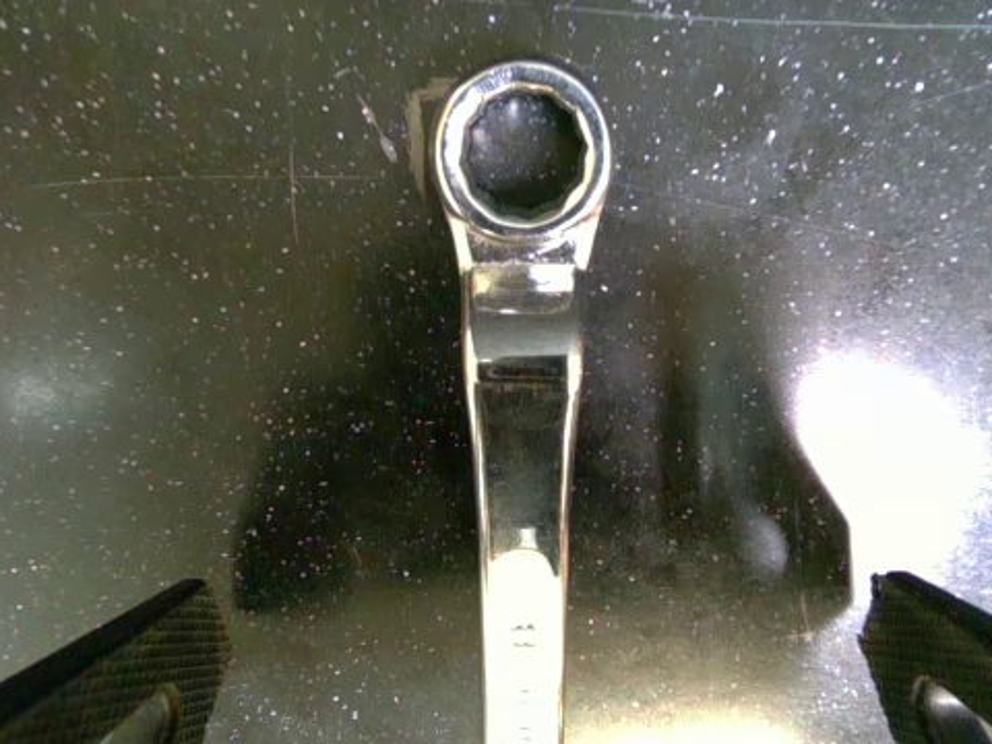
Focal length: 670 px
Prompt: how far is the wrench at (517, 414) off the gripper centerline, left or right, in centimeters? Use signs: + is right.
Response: -0.2

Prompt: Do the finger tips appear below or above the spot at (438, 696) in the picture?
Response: above

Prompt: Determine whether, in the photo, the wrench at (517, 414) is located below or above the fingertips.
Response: above

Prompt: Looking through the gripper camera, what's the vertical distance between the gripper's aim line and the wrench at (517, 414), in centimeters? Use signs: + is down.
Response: -3.0

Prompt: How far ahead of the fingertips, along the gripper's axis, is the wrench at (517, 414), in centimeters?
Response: 0.8

